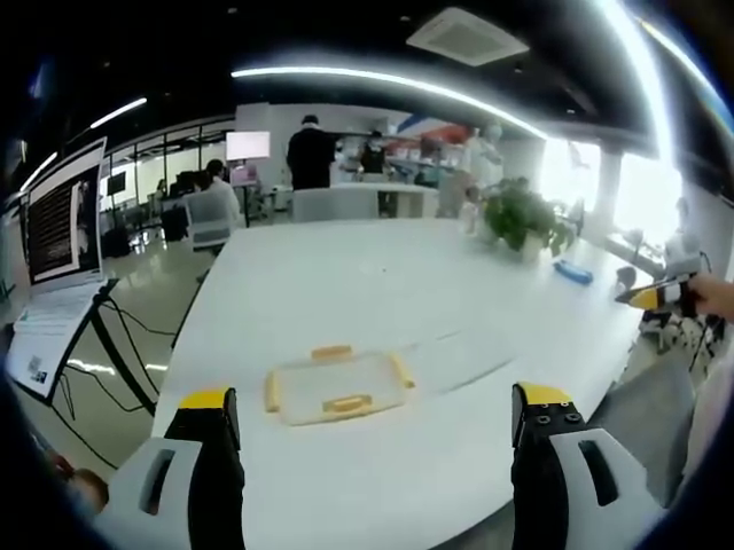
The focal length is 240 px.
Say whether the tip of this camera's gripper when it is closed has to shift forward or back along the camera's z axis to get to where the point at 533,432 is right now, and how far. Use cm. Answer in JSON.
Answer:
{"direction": "back", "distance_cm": 6.6}

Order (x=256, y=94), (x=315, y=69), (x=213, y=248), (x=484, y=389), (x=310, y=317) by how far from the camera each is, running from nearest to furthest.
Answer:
(x=484, y=389), (x=310, y=317), (x=213, y=248), (x=315, y=69), (x=256, y=94)

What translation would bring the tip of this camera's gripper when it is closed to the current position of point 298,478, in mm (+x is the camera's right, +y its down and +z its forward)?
(-79, 168, 59)

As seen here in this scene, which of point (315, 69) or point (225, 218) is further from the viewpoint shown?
point (315, 69)

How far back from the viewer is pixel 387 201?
3981mm

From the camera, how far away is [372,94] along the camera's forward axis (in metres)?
4.008

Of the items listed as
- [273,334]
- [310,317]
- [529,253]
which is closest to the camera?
[273,334]

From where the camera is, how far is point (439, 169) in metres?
4.501

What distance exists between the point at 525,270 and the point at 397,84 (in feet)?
15.591

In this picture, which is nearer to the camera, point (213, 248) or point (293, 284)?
point (293, 284)

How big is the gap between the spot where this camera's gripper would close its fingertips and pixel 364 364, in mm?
245

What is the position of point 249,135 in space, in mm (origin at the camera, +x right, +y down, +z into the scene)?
(-1491, -1660, 2279)

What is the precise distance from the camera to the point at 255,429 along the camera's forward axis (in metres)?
0.231

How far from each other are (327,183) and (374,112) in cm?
337.3

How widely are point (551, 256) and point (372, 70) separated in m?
3.941

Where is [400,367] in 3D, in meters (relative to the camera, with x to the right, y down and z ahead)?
(0.040, 0.141, 0.353)

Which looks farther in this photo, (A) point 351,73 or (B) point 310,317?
(A) point 351,73

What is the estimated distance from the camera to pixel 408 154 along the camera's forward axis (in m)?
5.061

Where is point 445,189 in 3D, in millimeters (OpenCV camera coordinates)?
(727, -874, 2317)

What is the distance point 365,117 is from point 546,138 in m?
4.026

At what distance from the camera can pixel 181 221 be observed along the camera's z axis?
10.446ft

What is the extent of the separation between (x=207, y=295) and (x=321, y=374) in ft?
1.248

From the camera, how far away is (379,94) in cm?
401.5

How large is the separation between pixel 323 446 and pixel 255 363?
0.176 m

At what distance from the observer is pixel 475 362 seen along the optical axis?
362 mm

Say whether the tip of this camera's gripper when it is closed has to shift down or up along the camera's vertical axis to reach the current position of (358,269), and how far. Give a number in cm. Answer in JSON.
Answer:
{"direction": "up", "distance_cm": 6.4}

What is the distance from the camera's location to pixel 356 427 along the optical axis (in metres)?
0.254
